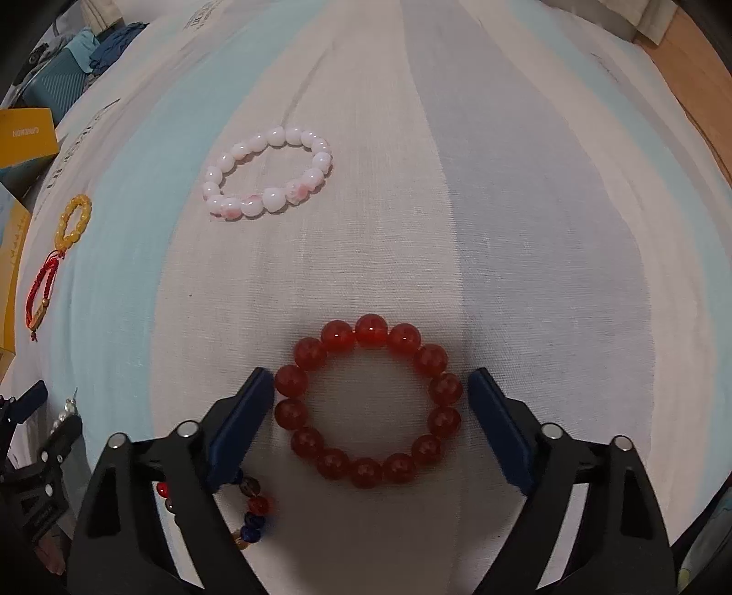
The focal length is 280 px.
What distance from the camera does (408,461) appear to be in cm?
9.5

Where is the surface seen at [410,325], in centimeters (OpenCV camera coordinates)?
(1.4, 1.1, 11.0)

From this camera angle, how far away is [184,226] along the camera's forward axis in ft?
0.42

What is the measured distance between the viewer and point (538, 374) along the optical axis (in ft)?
0.35

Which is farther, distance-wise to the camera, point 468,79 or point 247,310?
point 468,79

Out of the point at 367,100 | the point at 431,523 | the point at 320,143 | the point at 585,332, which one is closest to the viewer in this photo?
the point at 431,523

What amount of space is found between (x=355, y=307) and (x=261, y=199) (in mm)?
73

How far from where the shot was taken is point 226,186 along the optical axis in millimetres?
133

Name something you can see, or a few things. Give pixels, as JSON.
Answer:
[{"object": "pink bead bracelet", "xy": [270, 174]}, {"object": "red bead bracelet", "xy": [368, 401]}]

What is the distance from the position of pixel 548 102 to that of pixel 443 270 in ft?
0.77

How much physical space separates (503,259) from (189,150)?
0.22m

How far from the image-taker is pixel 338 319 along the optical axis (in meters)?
0.11

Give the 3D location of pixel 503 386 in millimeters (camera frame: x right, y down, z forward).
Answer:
(55, 37, 107)

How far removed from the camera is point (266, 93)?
175mm

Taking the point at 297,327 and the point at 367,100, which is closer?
the point at 297,327

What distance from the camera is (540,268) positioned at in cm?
12.3

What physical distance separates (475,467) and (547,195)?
15.3 centimetres

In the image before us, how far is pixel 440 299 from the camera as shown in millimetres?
118
